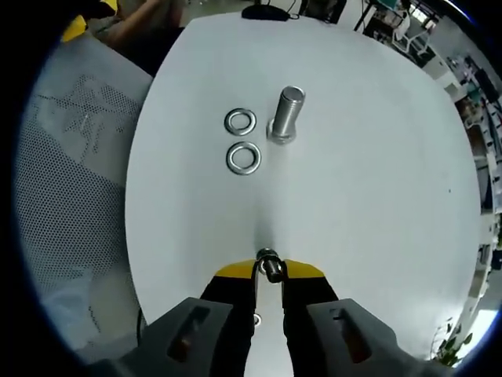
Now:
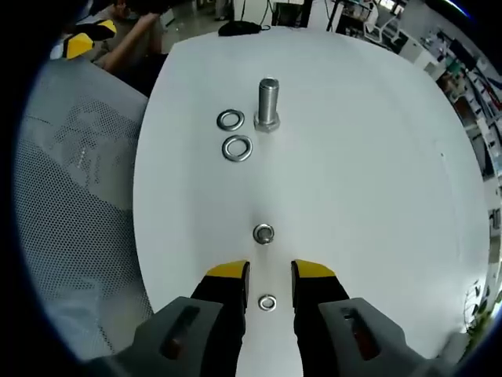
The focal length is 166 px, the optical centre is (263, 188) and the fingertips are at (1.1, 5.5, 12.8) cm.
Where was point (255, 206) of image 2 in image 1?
[259, 224]
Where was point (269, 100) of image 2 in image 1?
[289, 114]
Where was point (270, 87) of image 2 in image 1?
[294, 100]
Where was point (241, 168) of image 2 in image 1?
[246, 181]
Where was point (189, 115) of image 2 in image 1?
[194, 108]
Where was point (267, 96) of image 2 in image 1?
[289, 109]
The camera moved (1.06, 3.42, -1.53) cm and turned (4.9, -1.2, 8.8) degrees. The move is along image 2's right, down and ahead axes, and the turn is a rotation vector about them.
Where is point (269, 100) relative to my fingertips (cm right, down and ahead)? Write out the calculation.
Match in image 1: (289, 114)
Lens distortion: too large to triangulate
Estimated depth ≈ 15.9 cm
Right of the camera ≈ 0.6 cm
Down from the camera ≈ -9.3 cm
From the fingertips = (right, down, depth) - fingertips = (0.6, -9.3, 15.9) - (1.1, 5.5, 12.8) = (-0.5, -14.8, 3.1) cm
Between the fingers? no
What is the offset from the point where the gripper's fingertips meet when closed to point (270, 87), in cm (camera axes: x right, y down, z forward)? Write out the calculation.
Match in image 1: (294, 100)
Lens distortion: too large to triangulate
Estimated depth ≈ 14.1 cm
Right of the camera ≈ 0.7 cm
Down from the camera ≈ -9.9 cm
From the fingertips = (right, down, depth) - fingertips = (0.7, -9.9, 14.1) - (1.1, 5.5, 12.8) = (-0.4, -15.4, 1.3) cm
Between the fingers? no
